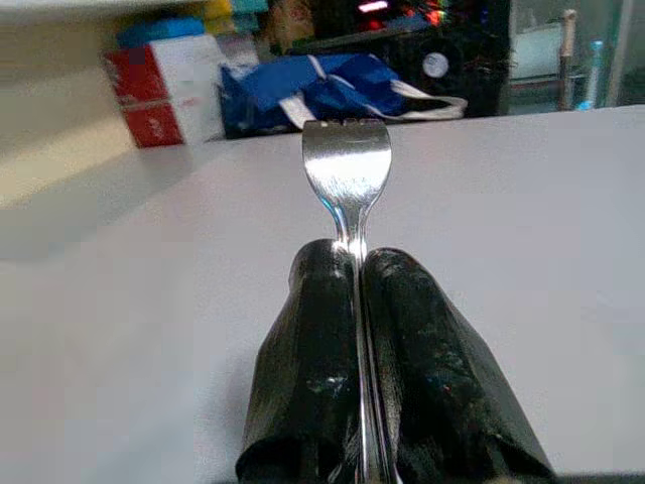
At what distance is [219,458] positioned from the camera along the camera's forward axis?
152mm

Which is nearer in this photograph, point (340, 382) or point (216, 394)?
point (340, 382)

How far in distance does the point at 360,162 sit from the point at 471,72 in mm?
849

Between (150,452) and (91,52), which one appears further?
(91,52)

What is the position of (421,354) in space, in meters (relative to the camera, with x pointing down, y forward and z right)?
(0.017, 0.061, 0.015)

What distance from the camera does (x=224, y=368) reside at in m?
0.20

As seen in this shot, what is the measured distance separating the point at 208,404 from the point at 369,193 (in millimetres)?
119

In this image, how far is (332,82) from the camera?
0.76 meters

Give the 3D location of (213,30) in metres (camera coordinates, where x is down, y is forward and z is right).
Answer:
(-0.440, 0.870, -0.237)

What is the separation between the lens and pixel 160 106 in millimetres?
804

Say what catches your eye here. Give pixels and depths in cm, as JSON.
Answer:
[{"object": "fork", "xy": [349, 166], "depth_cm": 12.2}]

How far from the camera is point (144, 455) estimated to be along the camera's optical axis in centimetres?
15.7

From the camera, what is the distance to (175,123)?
81.1 cm

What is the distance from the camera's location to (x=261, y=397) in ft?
0.20

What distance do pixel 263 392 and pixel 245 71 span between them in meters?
0.83

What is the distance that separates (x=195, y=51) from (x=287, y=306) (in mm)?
895

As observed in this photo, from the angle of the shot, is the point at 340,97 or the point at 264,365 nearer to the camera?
the point at 264,365

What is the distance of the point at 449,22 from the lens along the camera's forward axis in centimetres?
91.1
